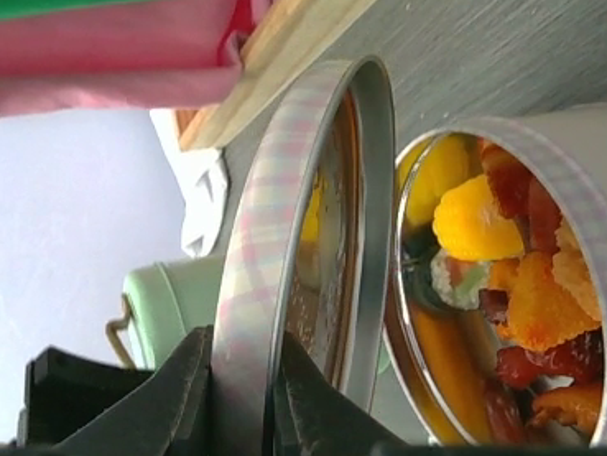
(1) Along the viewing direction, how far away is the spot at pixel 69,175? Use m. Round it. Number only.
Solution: 0.99
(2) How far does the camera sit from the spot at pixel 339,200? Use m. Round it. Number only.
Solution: 0.20
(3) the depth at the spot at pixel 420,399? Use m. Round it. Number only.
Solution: 0.28
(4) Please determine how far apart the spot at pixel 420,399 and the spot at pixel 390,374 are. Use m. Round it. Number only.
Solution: 0.16
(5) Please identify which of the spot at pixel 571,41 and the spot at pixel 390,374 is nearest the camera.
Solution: spot at pixel 571,41
